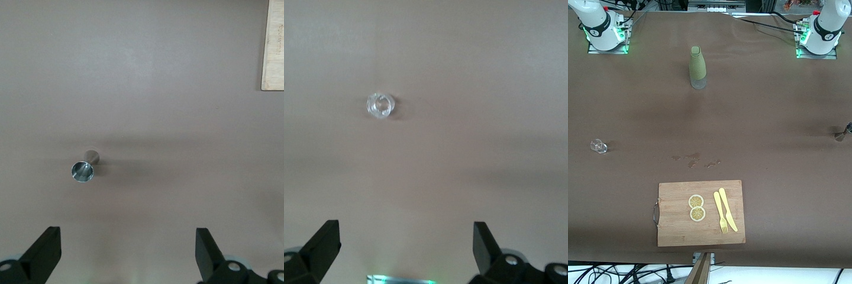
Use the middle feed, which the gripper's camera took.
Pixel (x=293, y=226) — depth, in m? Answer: about 0.605 metres
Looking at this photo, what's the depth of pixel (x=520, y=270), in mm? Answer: about 140 millimetres
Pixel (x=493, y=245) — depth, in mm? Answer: about 183 millimetres
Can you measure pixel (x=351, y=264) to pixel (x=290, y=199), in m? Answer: about 0.244 metres
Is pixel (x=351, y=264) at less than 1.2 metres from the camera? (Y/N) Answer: Y
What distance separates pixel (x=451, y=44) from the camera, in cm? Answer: about 47.0 centimetres
